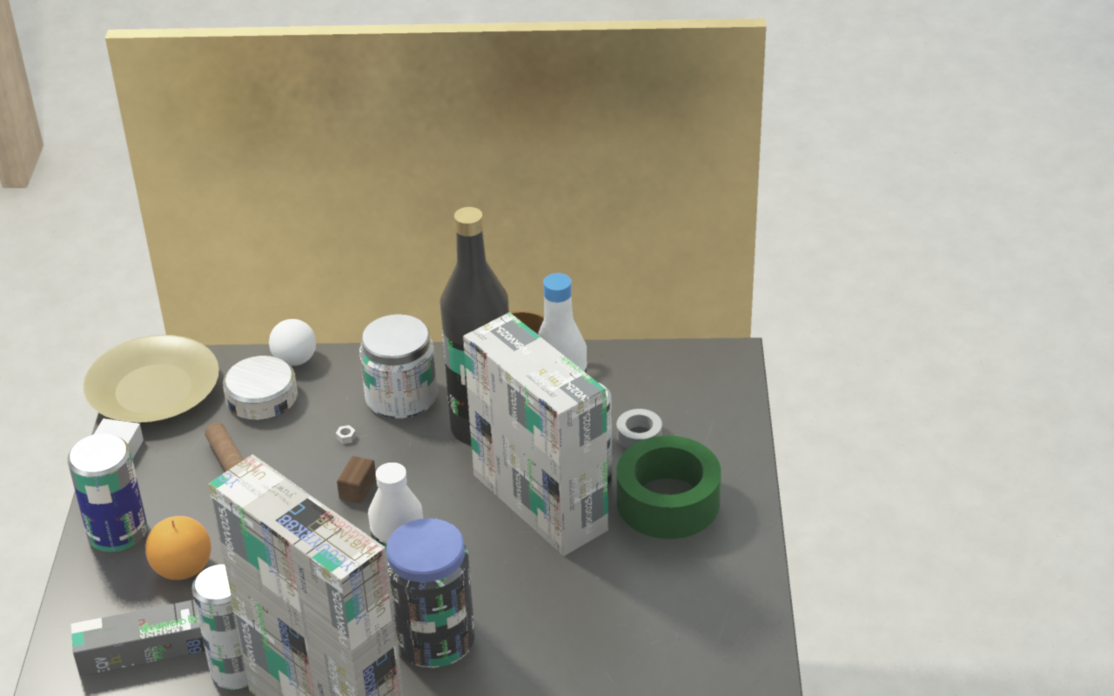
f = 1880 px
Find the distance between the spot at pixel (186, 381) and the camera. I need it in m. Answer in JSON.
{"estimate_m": 2.27}

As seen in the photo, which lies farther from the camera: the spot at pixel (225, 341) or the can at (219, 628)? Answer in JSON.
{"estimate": "spot at pixel (225, 341)"}

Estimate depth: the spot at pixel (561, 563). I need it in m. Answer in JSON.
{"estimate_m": 2.03}

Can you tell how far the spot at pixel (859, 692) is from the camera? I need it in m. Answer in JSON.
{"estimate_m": 3.03}

